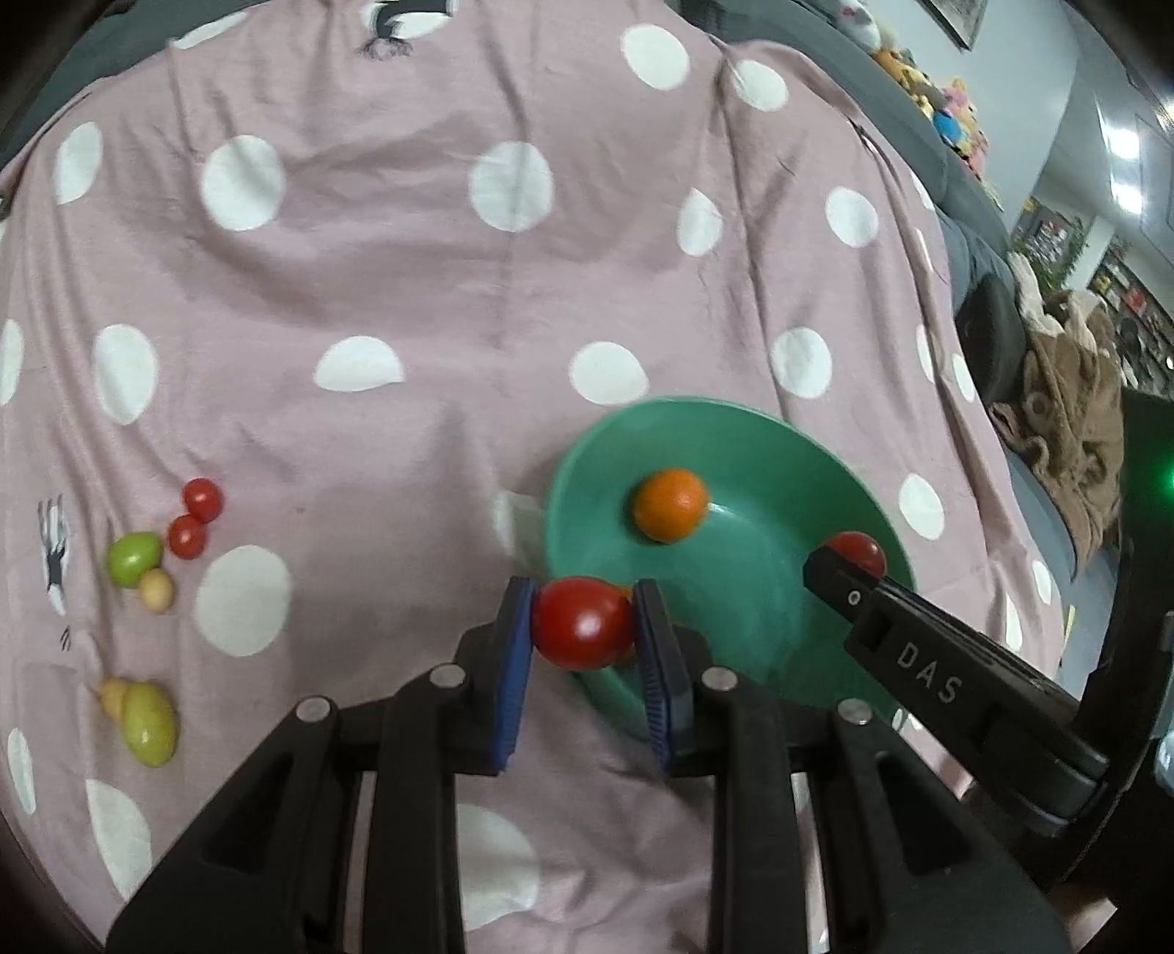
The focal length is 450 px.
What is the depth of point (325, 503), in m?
0.248
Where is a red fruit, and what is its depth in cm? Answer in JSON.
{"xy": [580, 621], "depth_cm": 10.5}
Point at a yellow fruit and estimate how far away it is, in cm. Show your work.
Pixel: (670, 505)
Edge pixels: (643, 532), (698, 477)
Span in the image = √((698 − 643)² + (532 − 477)²) = 78 px
True span ≈ 4.6 cm
Distance = focal length × true span / span in the image = 450 × 4.6 / 78 = 26.5 cm
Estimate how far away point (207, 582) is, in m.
0.194
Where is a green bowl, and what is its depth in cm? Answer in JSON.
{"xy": [780, 494], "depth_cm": 28.5}
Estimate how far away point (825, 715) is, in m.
0.067
